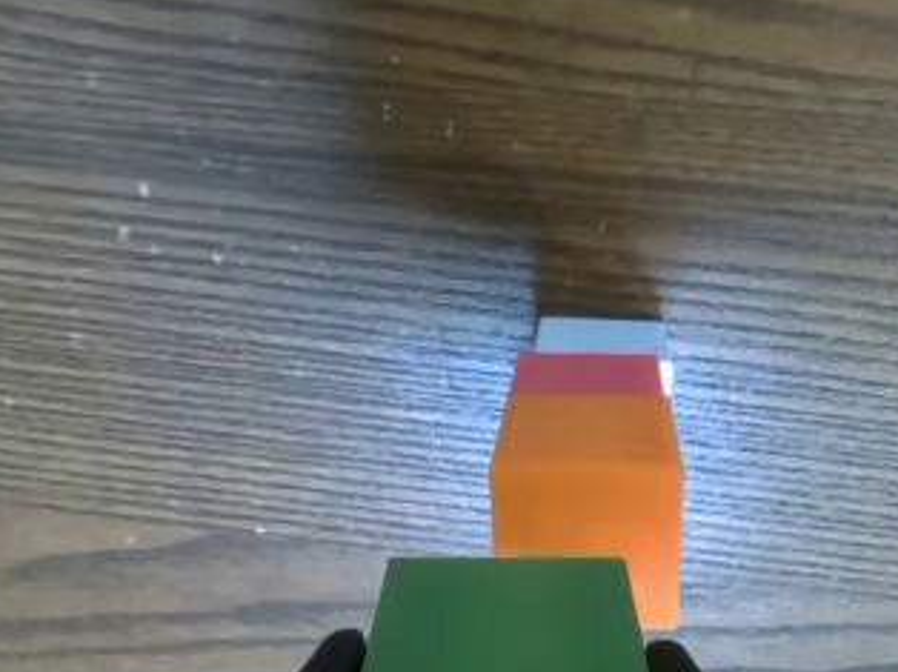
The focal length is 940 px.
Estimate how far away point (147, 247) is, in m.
0.198
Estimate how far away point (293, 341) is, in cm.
20.3
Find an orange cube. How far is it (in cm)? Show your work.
Pixel: (590, 453)
Opposite edges: (493, 511), (682, 511)
Span in pixels = 682 − 493 = 189 px
Real span ≈ 2.6 cm
Distance from the camera = focal length × real span / span in pixels = 940 × 2.6 / 189 = 12.9 cm
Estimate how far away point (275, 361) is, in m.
0.205
